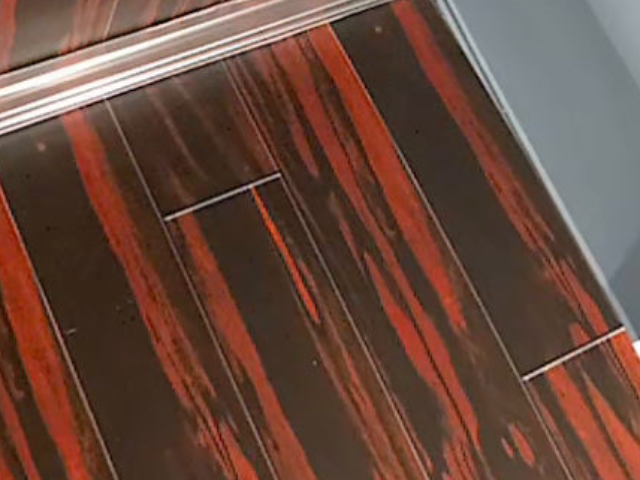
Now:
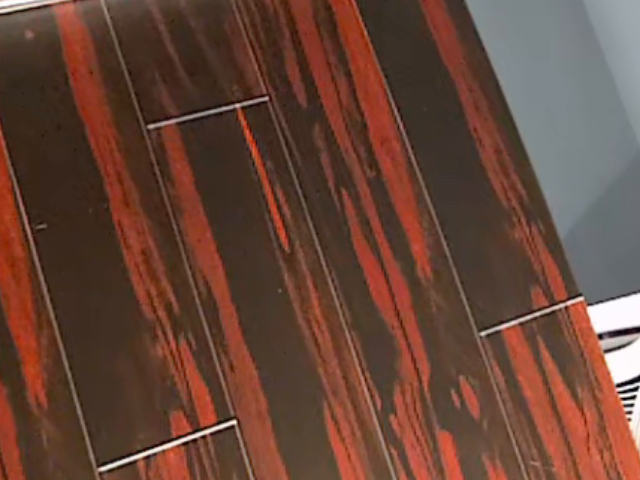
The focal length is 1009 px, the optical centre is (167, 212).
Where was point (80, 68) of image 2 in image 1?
[93, 171]
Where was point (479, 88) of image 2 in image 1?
[490, 135]
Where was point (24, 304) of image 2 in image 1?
[63, 409]
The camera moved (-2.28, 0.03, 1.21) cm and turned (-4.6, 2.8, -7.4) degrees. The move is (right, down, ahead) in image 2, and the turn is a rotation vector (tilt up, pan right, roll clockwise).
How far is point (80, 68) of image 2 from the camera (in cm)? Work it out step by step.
Same point in image 1: (93, 171)
Lens distortion: small, but non-square pixels can throw off triangulation
Depth by eye ~ 80.4 cm
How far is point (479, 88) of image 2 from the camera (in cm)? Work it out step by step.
Same point in image 1: (490, 135)
Lens distortion: small, but non-square pixels can throw off triangulation
Depth by eye ~ 90.6 cm
